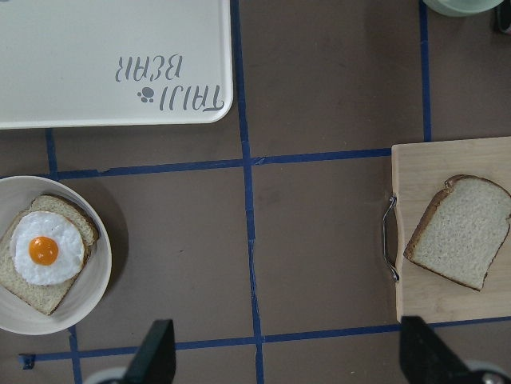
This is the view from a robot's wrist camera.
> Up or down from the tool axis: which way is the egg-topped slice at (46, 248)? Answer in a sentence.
It's down.
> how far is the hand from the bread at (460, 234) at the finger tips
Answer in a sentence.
It's 392 millimetres.
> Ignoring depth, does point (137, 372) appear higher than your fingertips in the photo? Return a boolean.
False.
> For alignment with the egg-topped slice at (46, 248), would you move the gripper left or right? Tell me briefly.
Left, I think.
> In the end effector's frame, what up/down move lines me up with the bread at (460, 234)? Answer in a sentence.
It's 29 millimetres down in the gripper's frame.
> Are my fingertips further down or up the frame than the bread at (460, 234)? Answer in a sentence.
In the frame, the fingertips appear further down.
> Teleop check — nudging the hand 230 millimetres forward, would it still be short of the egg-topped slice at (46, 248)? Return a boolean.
True
